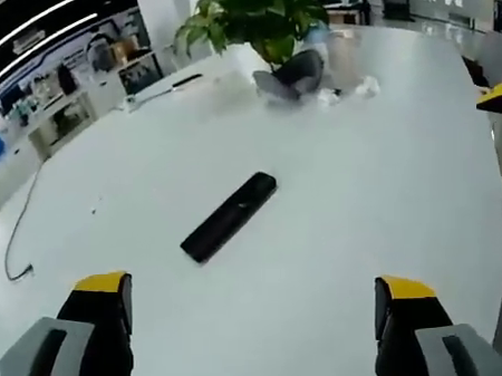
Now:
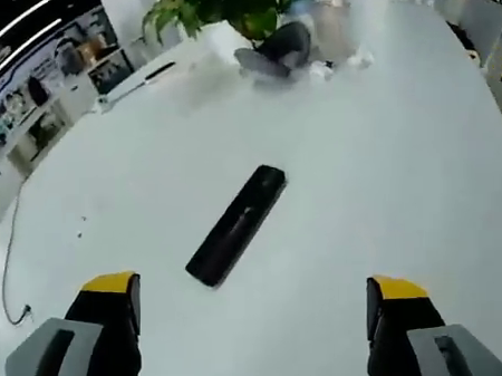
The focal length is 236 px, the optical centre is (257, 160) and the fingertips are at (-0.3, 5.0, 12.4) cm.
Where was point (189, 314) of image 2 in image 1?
[176, 285]
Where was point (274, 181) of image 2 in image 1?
[267, 186]
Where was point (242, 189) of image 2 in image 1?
[238, 189]
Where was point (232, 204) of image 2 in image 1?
[227, 201]
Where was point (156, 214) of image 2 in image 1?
[163, 203]
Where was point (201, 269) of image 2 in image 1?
[193, 248]
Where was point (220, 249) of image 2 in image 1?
[211, 234]
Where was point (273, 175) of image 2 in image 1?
[267, 182]
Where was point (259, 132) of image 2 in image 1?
[263, 145]
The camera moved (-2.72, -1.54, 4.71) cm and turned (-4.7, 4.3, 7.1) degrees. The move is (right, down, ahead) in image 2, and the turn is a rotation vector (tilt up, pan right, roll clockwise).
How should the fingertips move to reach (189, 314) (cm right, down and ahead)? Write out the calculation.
Match in image 1: (176, 285)
Lens distortion: too large to triangulate
Estimated depth ≈ 18.8 cm
Right of the camera ≈ -6.7 cm
Down from the camera ≈ 15.0 cm
Offset = (right, down, depth) - fingertips = (-6.7, 15.0, 18.8) - (-0.3, 5.0, 12.4) = (-6.4, 10.0, 6.4) cm
Between the fingers? no
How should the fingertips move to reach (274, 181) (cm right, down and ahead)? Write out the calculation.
Match in image 1: (267, 186)
Lens distortion: small
With the camera's turn undone = (267, 186) rotated by (4.7, -4.3, -7.1) degrees = (251, 166)
Disparity in x = 251 - 274 = -23 px
Pixels from centre = 251 - 257 = -6 px
Depth = (focal length * move right - pixels from centre * move ahead) / disparity = (236 * (-2.72) - (-6) * 4.71) / (-23) = (-641.92 - (-28.26)) / (-23) = -613.66 / (-23) = 26.7 cm
Right of the camera = (x - centre x) * depth / focal length = (274 - 257) * 26.7 / 236 = 1.9 cm
Down from the camera = (y - centre y) * depth / focal length = (181 - 160) * 26.7 / 236 = 2.4 cm
Offset = (right, down, depth) - fingertips = (1.9, 2.4, 26.7) - (-0.3, 5.0, 12.4) = (2.2, -2.6, 14.3) cm
Between the fingers? no
